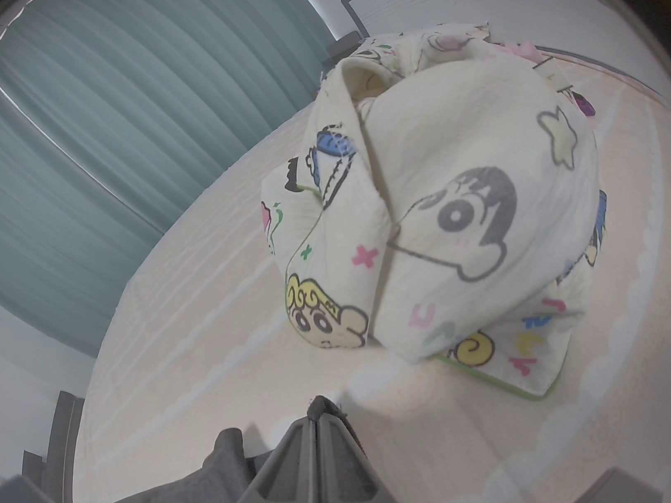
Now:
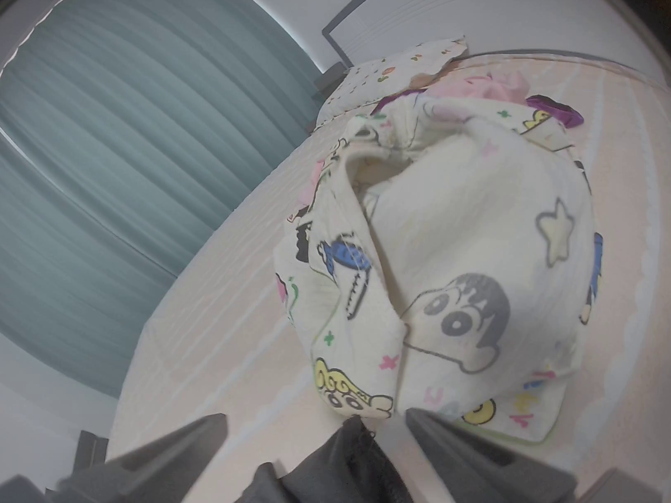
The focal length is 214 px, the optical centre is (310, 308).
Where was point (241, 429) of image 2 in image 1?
[209, 374]
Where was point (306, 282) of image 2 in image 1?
[292, 207]
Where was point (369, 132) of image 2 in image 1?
[371, 53]
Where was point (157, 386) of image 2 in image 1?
[134, 338]
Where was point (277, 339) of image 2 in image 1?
[256, 280]
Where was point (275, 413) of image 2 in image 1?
[245, 354]
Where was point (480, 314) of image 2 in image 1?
[484, 202]
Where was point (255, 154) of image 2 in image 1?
[256, 114]
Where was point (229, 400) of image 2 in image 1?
[201, 344]
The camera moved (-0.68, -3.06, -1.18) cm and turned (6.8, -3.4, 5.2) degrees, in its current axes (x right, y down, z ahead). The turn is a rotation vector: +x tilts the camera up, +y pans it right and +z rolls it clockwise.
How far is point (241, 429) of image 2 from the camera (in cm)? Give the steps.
Same point in image 1: (209, 374)
Lens distortion: too large to triangulate
Depth by eye ≈ 18.6 cm
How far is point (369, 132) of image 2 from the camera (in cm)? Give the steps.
Same point in image 1: (371, 53)
Lens distortion: too large to triangulate
Depth by eye ≈ 8.7 cm
